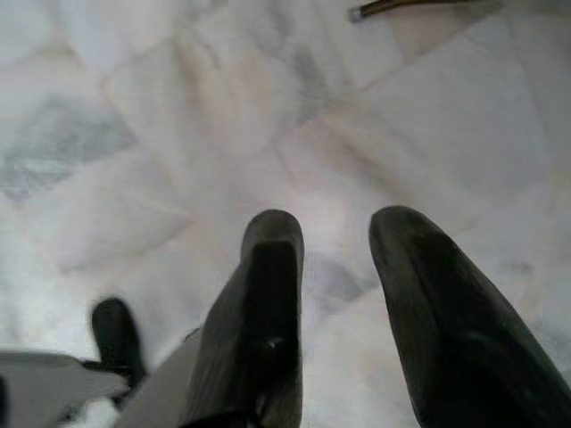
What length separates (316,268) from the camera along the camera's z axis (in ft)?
2.183

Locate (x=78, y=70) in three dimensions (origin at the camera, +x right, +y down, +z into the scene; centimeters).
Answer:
(-38.6, -25.9, 66.6)

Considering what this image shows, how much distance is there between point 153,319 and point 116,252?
0.451 feet

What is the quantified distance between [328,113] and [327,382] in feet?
1.632

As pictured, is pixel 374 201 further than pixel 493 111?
No

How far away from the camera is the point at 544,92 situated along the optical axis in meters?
0.895

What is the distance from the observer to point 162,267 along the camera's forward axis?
25.50 inches

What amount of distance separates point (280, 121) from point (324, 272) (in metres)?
0.294

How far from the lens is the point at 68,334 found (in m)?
0.630

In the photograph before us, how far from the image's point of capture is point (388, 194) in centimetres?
69.3

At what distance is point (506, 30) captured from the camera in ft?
2.920

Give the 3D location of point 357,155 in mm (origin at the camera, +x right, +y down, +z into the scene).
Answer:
(137, -104, 689)

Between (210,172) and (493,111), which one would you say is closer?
(210,172)

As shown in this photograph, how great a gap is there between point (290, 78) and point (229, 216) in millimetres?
288

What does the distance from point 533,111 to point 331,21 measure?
22.35 inches

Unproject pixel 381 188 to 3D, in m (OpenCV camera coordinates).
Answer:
(0.183, -0.041, 0.691)

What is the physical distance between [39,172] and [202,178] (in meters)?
0.294

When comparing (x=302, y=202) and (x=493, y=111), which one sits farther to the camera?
(x=493, y=111)

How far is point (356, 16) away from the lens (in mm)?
708

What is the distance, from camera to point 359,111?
69.7 centimetres

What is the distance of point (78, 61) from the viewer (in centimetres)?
66.7
